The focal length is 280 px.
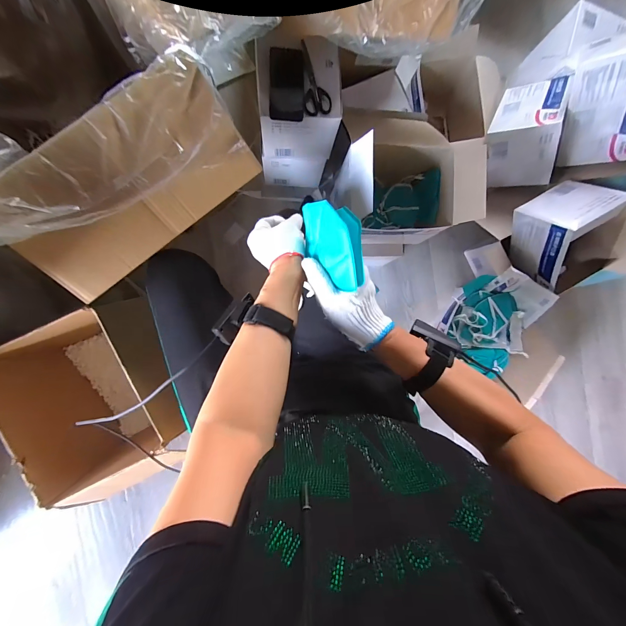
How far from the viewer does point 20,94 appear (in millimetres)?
564

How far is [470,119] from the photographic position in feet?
3.11

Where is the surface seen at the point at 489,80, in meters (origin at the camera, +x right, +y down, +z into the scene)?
(0.593, -0.783, 0.935)

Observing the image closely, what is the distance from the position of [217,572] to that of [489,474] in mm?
199

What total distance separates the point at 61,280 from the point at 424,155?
846mm

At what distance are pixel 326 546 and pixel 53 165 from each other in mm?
570

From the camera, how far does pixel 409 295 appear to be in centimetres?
108.3

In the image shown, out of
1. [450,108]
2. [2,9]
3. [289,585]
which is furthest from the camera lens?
[450,108]

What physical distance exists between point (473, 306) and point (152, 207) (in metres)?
0.93

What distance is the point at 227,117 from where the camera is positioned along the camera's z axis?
0.46 metres

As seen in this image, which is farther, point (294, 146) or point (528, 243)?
point (528, 243)

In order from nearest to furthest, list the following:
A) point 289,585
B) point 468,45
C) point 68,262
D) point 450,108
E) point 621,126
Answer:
point 289,585 < point 68,262 < point 621,126 < point 468,45 < point 450,108

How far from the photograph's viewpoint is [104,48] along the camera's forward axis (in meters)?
0.64

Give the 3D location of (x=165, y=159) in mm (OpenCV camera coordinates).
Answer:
(-235, -246, 444)

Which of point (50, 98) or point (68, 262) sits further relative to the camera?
point (50, 98)

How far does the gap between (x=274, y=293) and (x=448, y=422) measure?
0.28m

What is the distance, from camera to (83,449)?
0.69 meters

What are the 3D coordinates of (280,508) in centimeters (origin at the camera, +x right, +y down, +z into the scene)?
(-2.1, 13.0, 18.5)

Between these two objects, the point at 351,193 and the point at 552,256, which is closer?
the point at 351,193

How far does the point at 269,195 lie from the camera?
99.9 cm

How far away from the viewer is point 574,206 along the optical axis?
79.5cm

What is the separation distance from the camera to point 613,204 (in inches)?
29.12

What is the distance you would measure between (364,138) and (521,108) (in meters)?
0.66
